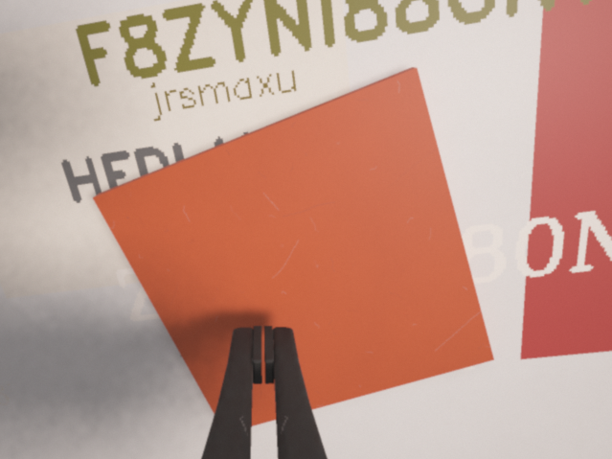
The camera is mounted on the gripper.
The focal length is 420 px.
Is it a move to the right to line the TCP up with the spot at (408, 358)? yep
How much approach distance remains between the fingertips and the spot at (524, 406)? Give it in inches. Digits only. 0.4
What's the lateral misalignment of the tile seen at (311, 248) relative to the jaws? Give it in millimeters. right 14
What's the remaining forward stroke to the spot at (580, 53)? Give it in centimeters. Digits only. 1.1
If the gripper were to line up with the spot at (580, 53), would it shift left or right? right
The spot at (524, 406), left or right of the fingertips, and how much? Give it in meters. right 0.087
